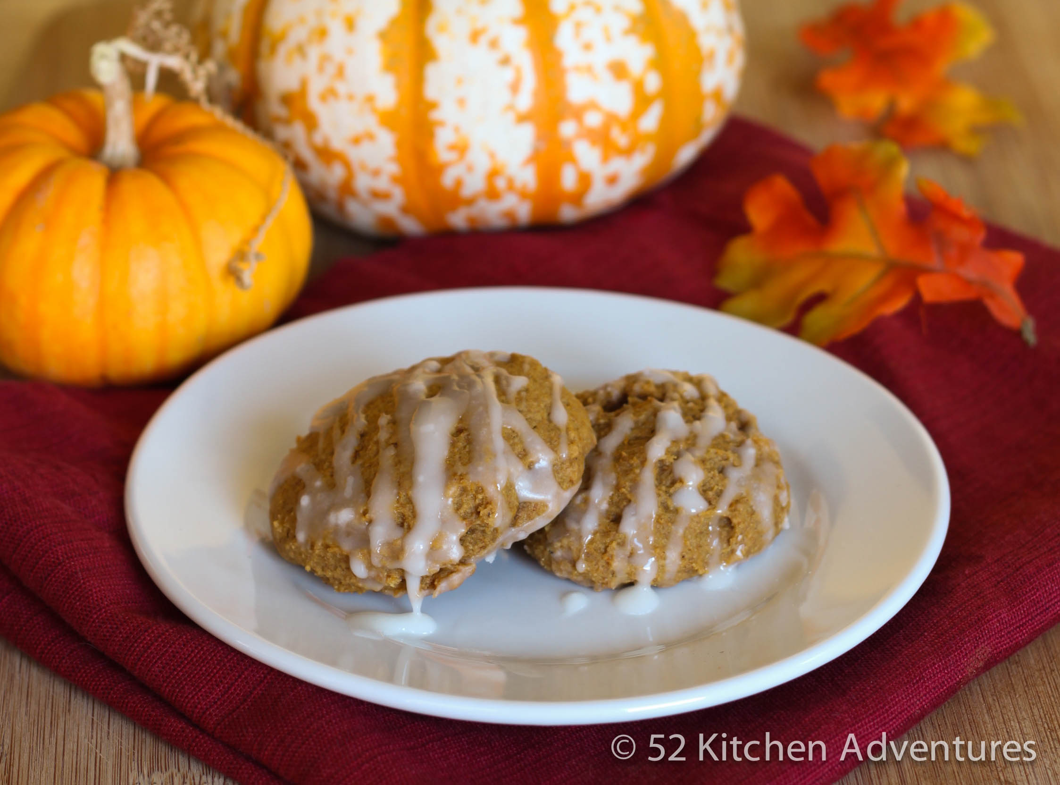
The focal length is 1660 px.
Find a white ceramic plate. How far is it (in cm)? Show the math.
Position in the image: (521, 601)
Opposite edges: (126, 505), (940, 530)
Apparent size = √((940 - 126)² + (530 - 505)²) = 814 px
Physical size ≈ 18.3 cm
Depth = focal length × physical size / apparent size = 1660 × 18.3 / 814 = 37.3 cm
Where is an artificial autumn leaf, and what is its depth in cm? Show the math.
Position in the image: (862, 249)
Opposite edges: (728, 246), (1021, 256)
Apparent size = √((1021 - 728)² + (256 - 246)²) = 293 px
Physical size ≈ 8.4 cm
Depth = focal length × physical size / apparent size = 1660 × 8.4 / 293 = 47.6 cm
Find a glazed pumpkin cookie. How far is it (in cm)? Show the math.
Position in the image: (428, 472)
Opposite edges: (276, 542), (581, 405)
Apparent size = √((581 - 276)² + (542 - 405)²) = 334 px
Physical size ≈ 7.1 cm
Depth = focal length × physical size / apparent size = 1660 × 7.1 / 334 = 35.3 cm
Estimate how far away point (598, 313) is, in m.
0.45
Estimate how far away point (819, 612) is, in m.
0.35
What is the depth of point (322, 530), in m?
0.36
